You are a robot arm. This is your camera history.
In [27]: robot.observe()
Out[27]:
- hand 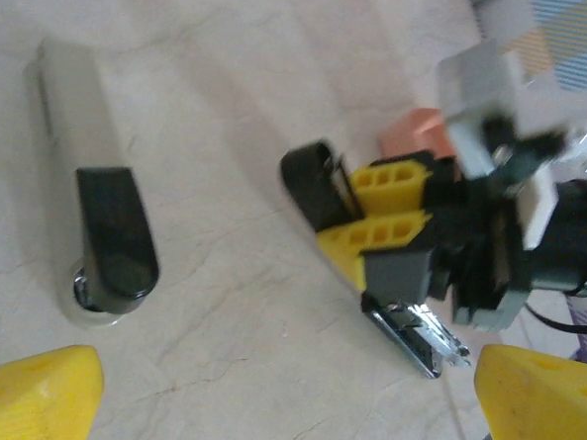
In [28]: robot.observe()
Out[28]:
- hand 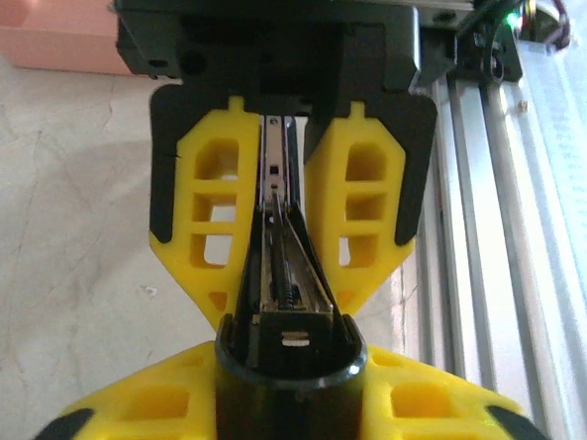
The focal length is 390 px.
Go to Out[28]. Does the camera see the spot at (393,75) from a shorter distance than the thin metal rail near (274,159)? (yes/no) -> Yes.
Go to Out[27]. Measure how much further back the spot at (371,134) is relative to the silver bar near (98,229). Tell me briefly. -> It's 251 mm farther away.
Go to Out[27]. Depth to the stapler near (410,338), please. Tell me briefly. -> The stapler near (410,338) sits about 327 mm away.
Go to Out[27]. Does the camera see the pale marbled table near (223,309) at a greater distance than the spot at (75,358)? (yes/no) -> Yes.
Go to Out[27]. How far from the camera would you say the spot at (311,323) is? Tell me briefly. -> About 299 mm.
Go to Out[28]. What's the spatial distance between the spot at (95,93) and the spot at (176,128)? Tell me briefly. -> Around 275 mm, point to point.
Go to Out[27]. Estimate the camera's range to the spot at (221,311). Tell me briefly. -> Close to 254 mm.
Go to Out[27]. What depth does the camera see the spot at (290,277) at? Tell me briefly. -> Depth: 298 mm.
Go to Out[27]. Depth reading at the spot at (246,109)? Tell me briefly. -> Roughly 314 mm from the viewpoint.
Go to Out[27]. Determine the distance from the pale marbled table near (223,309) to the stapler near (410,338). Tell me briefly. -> It's about 166 mm.
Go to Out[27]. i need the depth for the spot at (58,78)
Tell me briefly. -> I'd estimate 197 mm.
